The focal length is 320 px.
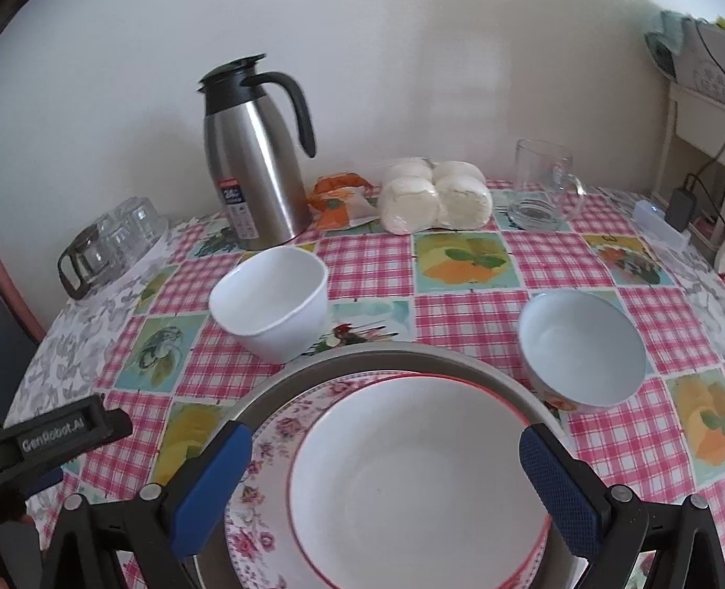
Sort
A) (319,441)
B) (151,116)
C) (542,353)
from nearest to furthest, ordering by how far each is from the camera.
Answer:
(319,441), (542,353), (151,116)

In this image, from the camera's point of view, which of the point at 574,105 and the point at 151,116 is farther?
the point at 151,116

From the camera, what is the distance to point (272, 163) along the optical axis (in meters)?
0.395

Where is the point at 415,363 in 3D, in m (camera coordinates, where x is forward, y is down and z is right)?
(0.209, 0.045, 0.035)

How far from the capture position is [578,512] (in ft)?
0.180

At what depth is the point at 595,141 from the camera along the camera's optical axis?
464 mm

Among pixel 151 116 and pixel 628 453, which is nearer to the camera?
pixel 628 453

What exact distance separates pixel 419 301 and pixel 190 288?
1.034 feet

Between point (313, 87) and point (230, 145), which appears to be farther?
point (313, 87)

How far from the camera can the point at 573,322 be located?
9.16 inches

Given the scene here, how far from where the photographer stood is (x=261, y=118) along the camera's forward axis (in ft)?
1.185

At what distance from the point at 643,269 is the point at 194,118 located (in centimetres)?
78.8

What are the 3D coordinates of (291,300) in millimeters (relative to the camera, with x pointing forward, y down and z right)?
(354, 6, -79)

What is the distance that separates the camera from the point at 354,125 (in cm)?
52.0

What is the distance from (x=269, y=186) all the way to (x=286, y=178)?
0.028 m

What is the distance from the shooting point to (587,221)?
40.3cm

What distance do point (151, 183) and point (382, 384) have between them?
0.718 meters

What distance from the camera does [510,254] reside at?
1.176ft

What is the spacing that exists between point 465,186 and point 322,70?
1.080 feet

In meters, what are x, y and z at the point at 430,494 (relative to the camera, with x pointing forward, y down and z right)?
(0.157, 0.114, 0.038)

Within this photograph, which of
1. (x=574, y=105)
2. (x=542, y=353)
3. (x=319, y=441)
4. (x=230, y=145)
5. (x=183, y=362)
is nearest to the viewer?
(x=319, y=441)

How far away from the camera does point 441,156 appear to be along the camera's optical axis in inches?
21.48

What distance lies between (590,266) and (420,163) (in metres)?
0.268
